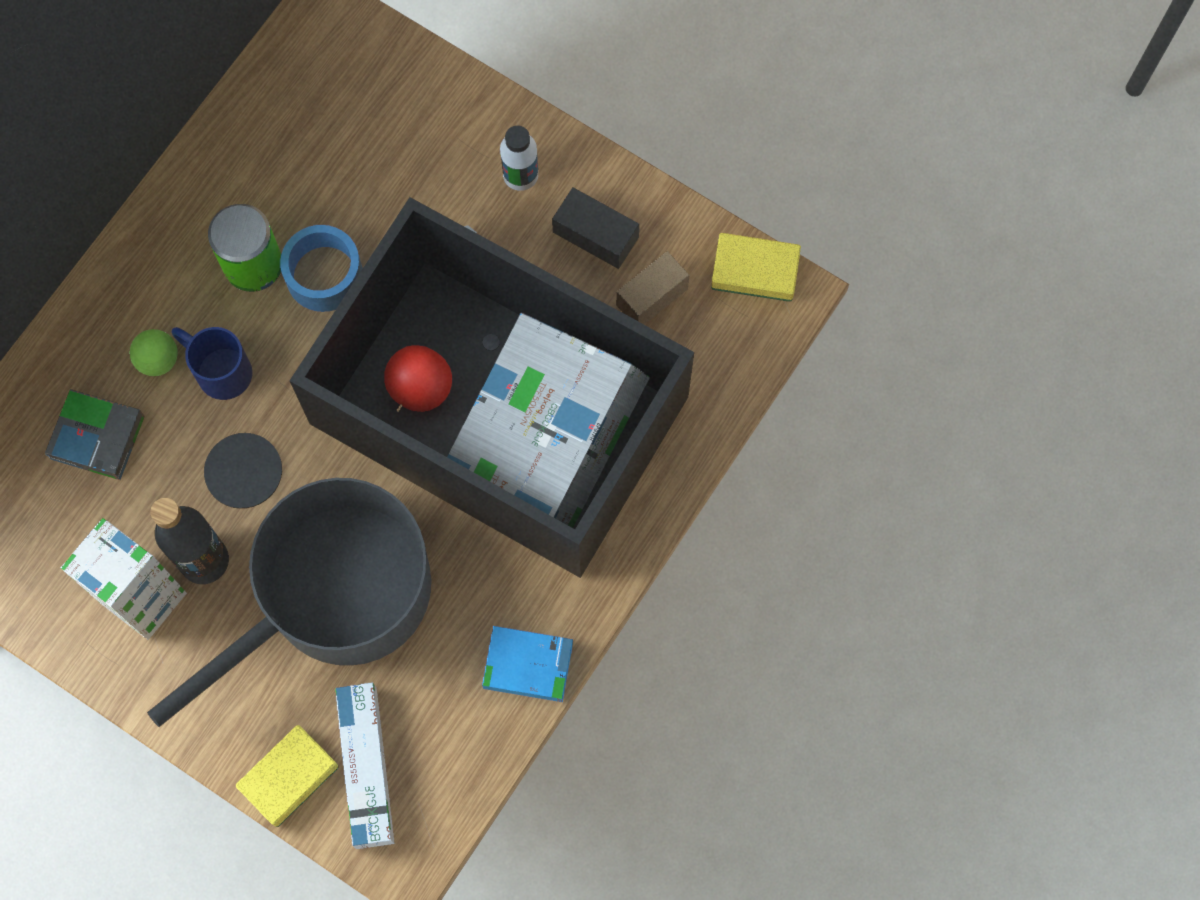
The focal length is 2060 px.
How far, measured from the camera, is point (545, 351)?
2.39 meters

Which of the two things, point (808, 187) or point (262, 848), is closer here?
point (262, 848)

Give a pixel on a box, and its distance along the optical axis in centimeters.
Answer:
[95,434], 246.4 centimeters

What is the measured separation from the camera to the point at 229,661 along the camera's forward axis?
2.29m

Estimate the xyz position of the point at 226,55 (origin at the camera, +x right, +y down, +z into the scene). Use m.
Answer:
(-0.471, -0.498, 2.603)

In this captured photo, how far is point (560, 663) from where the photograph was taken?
2392 mm

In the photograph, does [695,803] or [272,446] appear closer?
[272,446]

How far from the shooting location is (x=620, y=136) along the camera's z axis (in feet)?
10.76

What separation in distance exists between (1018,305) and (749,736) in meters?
0.80

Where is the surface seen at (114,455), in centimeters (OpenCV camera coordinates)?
(-57.8, 0.7, 245.7)

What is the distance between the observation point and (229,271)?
2.49 meters

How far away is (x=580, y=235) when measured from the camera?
2522 mm

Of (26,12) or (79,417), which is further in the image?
(79,417)

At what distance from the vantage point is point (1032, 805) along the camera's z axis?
2.99 metres

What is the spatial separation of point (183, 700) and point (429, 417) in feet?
1.52

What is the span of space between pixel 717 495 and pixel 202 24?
1076 mm

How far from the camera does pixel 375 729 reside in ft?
7.73

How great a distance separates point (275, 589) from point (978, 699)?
3.698 ft
